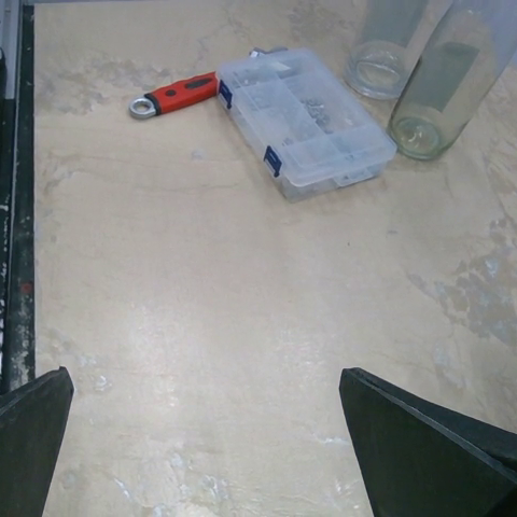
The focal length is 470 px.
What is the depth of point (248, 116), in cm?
53.6
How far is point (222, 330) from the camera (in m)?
0.424
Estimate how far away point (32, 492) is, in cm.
11.2
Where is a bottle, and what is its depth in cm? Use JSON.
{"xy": [475, 38], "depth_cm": 44.8}
